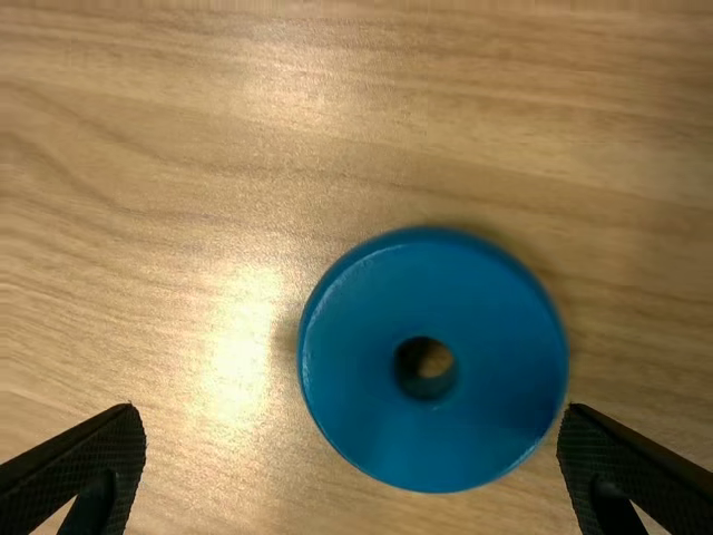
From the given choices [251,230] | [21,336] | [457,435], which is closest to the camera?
[457,435]

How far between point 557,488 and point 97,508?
112 mm

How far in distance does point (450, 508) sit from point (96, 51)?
17.4 centimetres

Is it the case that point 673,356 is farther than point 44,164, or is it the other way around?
point 44,164

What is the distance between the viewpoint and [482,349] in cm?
9.9

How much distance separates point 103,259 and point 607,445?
145 mm

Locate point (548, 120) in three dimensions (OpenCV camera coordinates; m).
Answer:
(0.050, -0.038, 0.109)

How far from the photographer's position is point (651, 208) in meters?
0.106

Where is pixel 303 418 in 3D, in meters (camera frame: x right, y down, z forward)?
(-0.014, 0.045, 0.131)

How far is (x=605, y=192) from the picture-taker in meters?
0.108

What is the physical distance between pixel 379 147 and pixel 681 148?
7.4 cm

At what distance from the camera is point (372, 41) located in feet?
0.379

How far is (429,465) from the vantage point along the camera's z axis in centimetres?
10.5

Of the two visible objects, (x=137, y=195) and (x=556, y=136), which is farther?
(x=137, y=195)

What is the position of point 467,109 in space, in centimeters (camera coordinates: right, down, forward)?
(3.1, -4.2, 11.2)

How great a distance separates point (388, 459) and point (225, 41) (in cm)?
12.3

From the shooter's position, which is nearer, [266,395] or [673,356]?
[673,356]

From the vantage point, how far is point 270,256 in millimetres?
127

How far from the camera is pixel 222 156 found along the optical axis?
12.7 cm

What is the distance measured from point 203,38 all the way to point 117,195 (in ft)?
0.180

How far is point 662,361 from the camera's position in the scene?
0.109 meters

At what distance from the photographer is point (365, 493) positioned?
0.129 meters

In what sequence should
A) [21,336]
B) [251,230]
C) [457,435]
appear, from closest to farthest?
[457,435] → [251,230] → [21,336]
